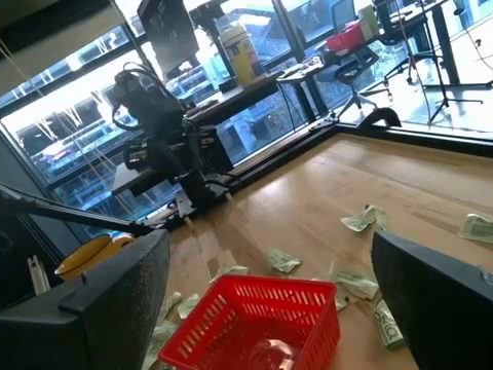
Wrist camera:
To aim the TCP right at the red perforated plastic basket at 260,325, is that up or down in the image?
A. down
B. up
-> A
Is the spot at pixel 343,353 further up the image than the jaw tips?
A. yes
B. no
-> B
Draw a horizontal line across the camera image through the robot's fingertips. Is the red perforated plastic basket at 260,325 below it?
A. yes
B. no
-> A
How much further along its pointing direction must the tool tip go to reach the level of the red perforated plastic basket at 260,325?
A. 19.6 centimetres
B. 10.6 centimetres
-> A
